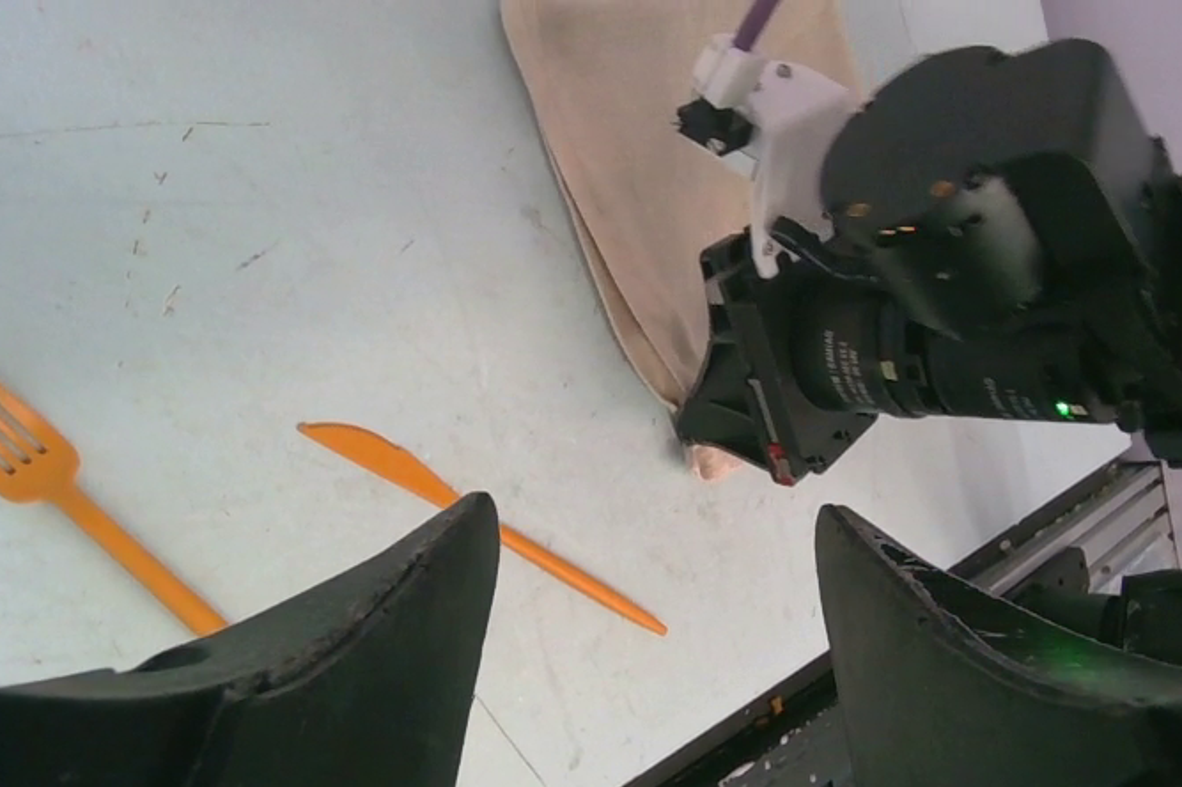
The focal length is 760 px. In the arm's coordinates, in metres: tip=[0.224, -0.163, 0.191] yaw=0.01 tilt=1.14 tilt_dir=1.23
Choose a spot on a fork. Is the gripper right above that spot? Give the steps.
Fork: at (13, 452)
Going straight down, the gripper lands at: (369, 529)
Error right in the picture ≈ -0.110 m
Error up in the picture ≈ 0.023 m
Picture right, in the arm's axes = (cos(yaw), sin(yaw)) = (cos(0.01), sin(0.01)) = (1.000, 0.010)
Picture up, in the arm's axes = (-sin(yaw), cos(yaw)) = (-0.010, 1.000)
Move = error right × picture right + error up × picture up = -0.110 × (1.000, 0.010) + 0.023 × (-0.010, 1.000) = (-0.110, 0.022) m
Target = tip + move = (0.224, -0.163) + (-0.110, 0.022) = (0.114, -0.141) m
Distance to move = √((-0.110)² + 0.022²) = 0.112 m
Lined up (within 0.02 m)? 0.112 ≥ 0.02, so no
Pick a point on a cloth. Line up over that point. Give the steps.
Cloth: at (603, 52)
Going straight down, the gripper lands at: (369, 529)
Error right in the picture ≈ 0.103 m
Error up in the picture ≈ 0.243 m
Picture right, in the arm's axes = (cos(yaw), sin(yaw)) = (cos(0.01), sin(0.01)) = (1.000, 0.010)
Picture up, in the arm's axes = (-sin(yaw), cos(yaw)) = (-0.010, 1.000)
Move = error right × picture right + error up × picture up = 0.103 × (1.000, 0.010) + 0.243 × (-0.010, 1.000) = (0.101, 0.244) m
Target = tip + move = (0.224, -0.163) + (0.101, 0.244) = (0.325, 0.081) m
Distance to move = √(0.101² + 0.244²) = 0.264 m
Lined up already (within 0.02 m)? 0.264 ≥ 0.02, so no
